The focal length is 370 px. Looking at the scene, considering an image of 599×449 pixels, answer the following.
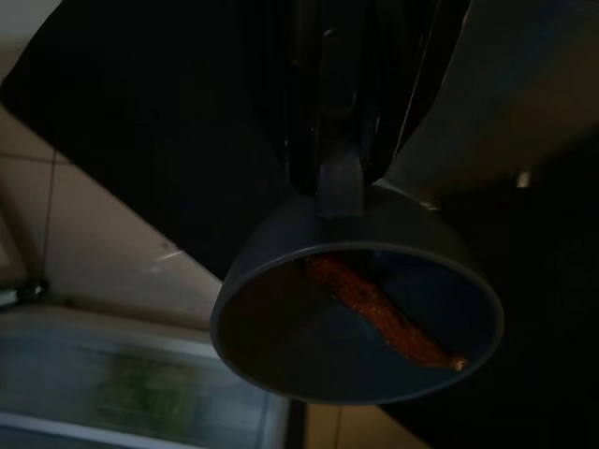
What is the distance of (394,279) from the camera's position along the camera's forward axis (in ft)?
0.499

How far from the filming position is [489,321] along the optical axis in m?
0.109

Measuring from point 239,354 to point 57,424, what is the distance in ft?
1.477

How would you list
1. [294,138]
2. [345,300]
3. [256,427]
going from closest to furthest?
[294,138], [345,300], [256,427]

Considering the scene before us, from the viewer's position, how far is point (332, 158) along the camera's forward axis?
0.277 feet

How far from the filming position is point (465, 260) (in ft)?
0.294

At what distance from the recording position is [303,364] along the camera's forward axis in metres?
0.155

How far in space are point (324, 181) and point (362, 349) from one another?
100mm

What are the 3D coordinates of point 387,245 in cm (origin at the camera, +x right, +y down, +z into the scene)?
(2.0, 0.3, 8.2)

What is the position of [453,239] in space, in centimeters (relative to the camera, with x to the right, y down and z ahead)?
(4.1, 0.2, 9.7)

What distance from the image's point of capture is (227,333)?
126mm

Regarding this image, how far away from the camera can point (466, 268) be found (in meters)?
0.086

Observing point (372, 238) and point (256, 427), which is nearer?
point (372, 238)

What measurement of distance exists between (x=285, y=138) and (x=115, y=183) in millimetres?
638

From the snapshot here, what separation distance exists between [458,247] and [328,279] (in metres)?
0.057

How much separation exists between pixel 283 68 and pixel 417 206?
0.177 feet

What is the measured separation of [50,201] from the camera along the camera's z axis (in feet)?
2.163

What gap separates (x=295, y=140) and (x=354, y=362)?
113mm

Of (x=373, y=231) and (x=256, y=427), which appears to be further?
(x=256, y=427)

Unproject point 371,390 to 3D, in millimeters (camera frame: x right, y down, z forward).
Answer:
(30, 65, 149)

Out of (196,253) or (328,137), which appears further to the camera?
(196,253)

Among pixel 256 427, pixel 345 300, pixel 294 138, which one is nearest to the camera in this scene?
pixel 294 138

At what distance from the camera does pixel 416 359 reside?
0.455 feet
